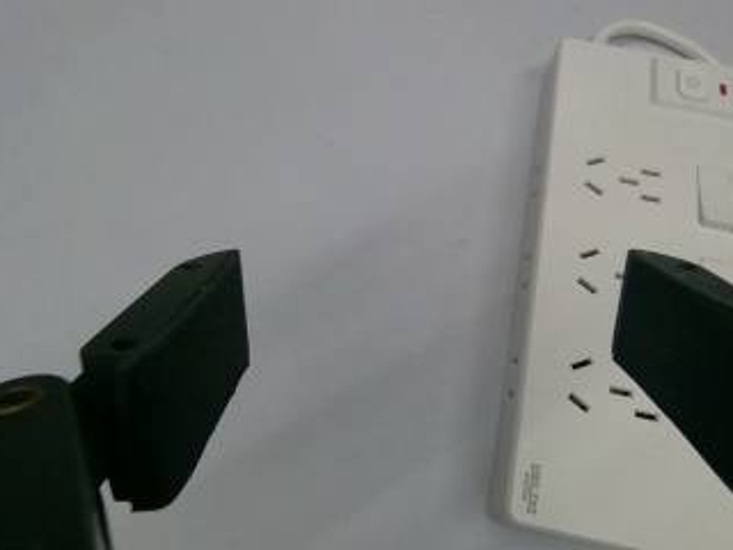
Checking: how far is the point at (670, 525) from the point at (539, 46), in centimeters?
Straight line: 23 cm.
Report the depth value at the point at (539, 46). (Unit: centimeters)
26 cm from the camera.
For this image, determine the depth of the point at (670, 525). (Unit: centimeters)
Somewhere near 15 cm.
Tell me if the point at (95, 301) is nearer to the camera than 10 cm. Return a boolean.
false
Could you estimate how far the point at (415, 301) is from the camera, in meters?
The camera is 0.21 m from the point at (415, 301).
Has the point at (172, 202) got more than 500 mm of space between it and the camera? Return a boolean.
false
